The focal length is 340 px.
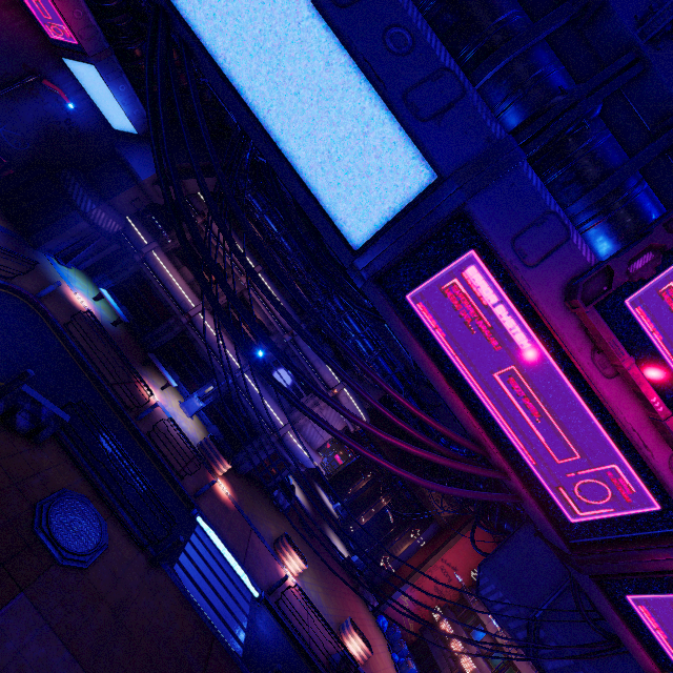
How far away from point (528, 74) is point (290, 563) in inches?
889

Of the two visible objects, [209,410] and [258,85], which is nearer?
[258,85]

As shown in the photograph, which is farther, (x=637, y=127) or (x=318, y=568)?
(x=318, y=568)

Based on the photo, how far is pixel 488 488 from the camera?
58.0 feet

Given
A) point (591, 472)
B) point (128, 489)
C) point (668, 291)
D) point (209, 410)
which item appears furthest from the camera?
point (209, 410)

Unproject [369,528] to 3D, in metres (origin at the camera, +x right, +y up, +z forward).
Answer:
(3.93, -22.78, 39.94)

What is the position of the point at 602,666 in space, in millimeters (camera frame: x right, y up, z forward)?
(5893, -7317, 7469)

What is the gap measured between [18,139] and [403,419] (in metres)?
32.5

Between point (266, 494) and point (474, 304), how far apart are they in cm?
2470

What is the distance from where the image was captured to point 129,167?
752 inches

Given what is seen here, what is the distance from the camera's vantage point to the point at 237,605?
13.0m

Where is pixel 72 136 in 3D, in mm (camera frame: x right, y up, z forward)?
(-13938, 10557, 17734)

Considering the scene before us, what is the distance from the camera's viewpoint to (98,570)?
8.47 m

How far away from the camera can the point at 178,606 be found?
10.0 m

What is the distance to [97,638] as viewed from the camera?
735cm

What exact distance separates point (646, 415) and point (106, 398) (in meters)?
17.3

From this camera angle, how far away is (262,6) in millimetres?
3961

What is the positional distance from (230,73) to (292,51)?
988 millimetres

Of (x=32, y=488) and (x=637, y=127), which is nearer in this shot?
(x=637, y=127)

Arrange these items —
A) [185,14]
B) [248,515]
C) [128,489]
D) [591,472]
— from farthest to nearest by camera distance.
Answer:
[248,515], [128,489], [185,14], [591,472]

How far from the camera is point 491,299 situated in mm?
3959

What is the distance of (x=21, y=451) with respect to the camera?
8773mm

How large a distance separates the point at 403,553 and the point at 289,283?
35064 mm
